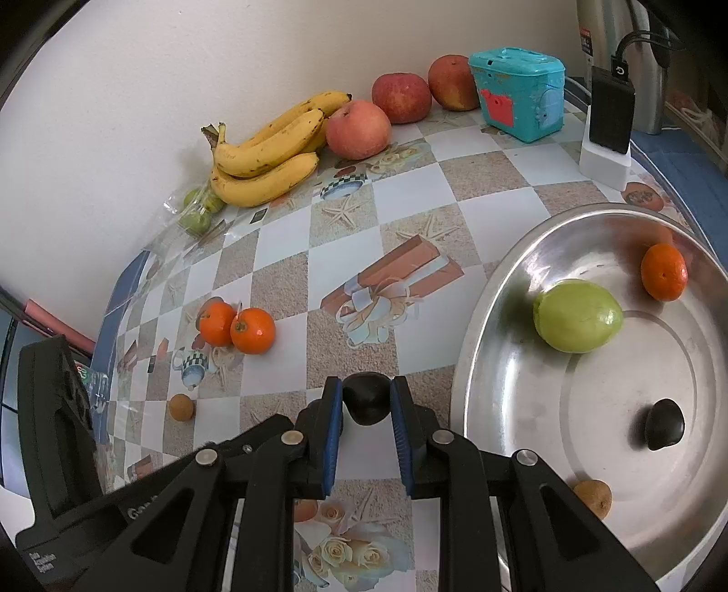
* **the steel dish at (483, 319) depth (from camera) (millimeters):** 126
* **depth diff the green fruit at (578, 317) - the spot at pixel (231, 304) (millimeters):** -156
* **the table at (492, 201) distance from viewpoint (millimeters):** 188
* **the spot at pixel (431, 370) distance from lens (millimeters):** 158
